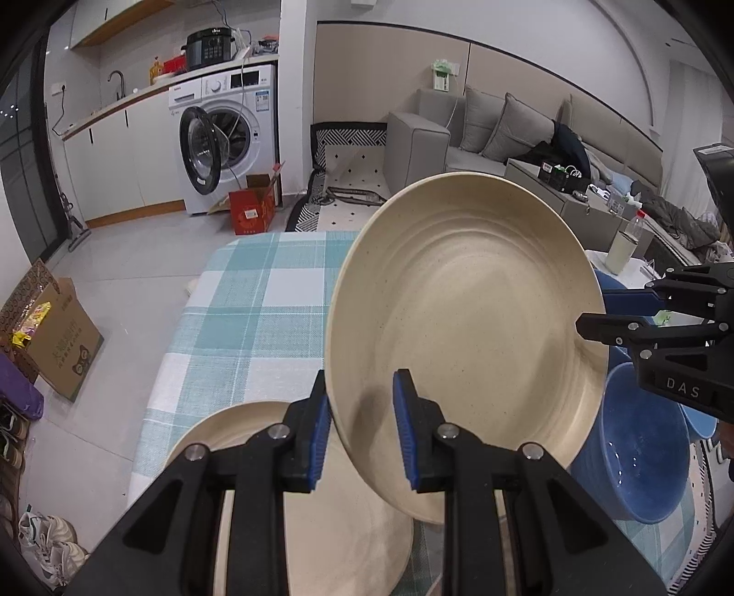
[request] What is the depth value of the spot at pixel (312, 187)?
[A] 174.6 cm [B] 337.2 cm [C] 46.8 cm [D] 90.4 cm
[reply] [A]
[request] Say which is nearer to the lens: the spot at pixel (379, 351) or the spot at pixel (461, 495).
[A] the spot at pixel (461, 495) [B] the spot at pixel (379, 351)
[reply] [A]
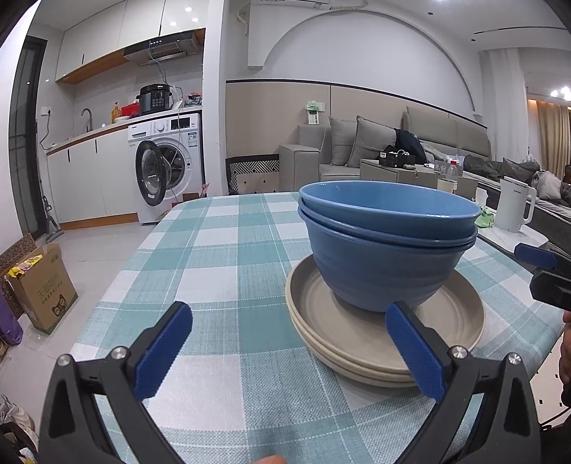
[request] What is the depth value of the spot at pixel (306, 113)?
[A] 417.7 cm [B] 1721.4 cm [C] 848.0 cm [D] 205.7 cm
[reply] [D]
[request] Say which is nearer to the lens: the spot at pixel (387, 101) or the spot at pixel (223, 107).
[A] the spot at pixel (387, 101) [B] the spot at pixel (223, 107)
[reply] [B]
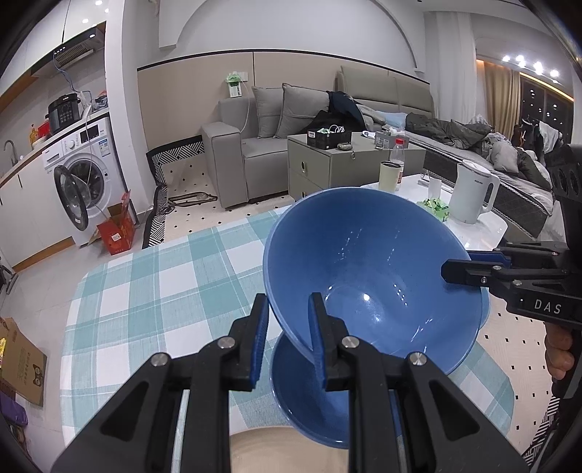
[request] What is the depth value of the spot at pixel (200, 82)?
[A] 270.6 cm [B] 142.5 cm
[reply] [B]
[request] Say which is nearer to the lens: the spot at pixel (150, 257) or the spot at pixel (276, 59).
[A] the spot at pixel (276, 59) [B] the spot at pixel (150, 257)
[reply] [B]
